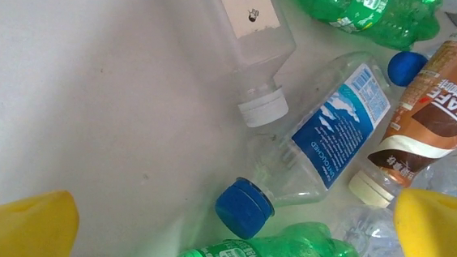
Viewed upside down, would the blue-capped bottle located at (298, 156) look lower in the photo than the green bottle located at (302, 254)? yes
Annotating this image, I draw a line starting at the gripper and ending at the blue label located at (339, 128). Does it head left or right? right
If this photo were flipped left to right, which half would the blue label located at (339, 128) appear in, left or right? left
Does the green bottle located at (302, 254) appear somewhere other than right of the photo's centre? no
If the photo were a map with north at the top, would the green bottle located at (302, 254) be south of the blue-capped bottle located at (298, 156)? yes
